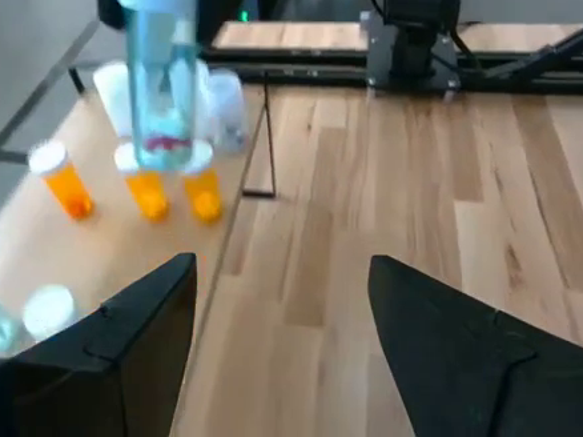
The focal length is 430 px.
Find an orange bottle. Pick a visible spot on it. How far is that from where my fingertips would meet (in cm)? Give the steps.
Where the fingertips would meet: pixel (291, 276), depth ~ 11.0 cm
Orange bottle: pixel (49, 161), depth ~ 30.0 cm
Ahead = object depth - fingertip depth = 30.0 - 11.0 = 19.0 cm
Right of the fingertips ~ -15.1 cm
Down from the fingertips ~ -4.6 cm
Total distance = sqrt(ahead**2 + right**2 + down**2) = sqrt(19.0**2 + (-15.1)**2 + (-4.6)**2) = 24.7 cm
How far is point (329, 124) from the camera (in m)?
0.598
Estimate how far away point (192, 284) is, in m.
0.097
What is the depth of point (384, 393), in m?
0.370
